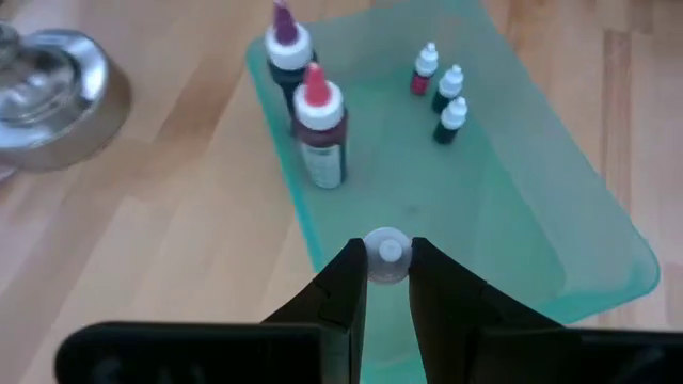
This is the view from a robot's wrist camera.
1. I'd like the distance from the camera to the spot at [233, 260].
About 26.6cm from the camera.
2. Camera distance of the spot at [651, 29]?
Somewhere near 35.9cm.
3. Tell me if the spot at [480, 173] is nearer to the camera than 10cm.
No
